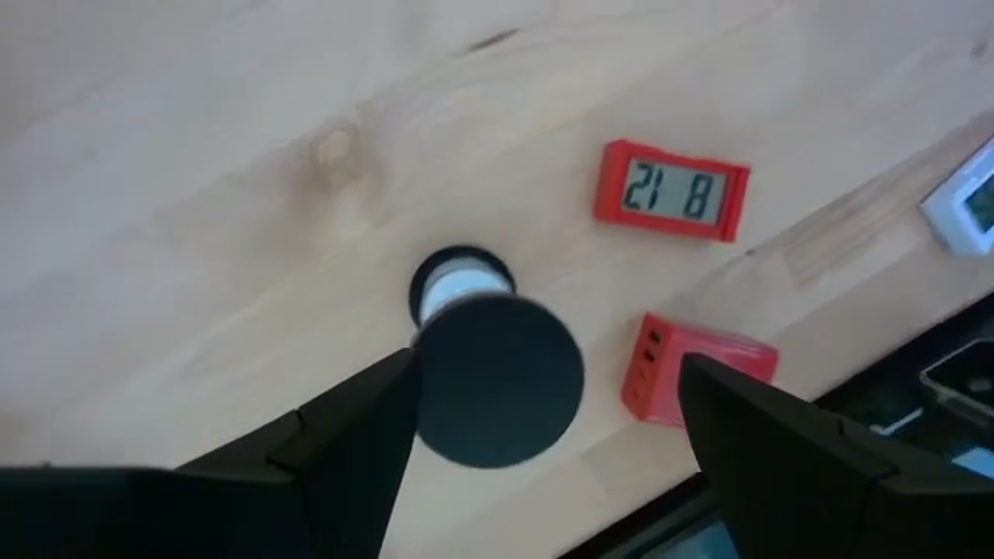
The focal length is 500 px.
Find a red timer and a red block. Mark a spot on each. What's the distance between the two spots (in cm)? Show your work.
Red timer: at (668, 193), depth: about 21.4 cm
Red block: at (668, 339), depth: about 21.5 cm
Difference in the image plane: about 6.2 cm
Depth difference = 21.5 - 21.4 = 0.1 cm
Distance = sqrt(difference in the image plane^2 + depth difference^2) = sqrt(6.2^2 + 0.1^2) = 6.2 cm
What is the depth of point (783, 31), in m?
0.221
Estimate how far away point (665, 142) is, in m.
0.221
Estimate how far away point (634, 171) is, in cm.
21.0
